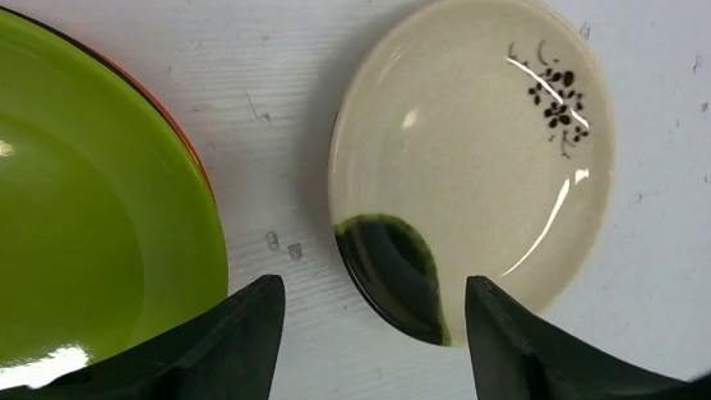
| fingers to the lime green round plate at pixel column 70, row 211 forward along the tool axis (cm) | 2.0 |
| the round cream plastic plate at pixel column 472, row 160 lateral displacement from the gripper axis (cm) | right: 4.4 |
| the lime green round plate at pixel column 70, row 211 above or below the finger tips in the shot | above |
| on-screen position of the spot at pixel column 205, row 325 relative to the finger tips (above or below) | below |
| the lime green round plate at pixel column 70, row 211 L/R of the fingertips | left |
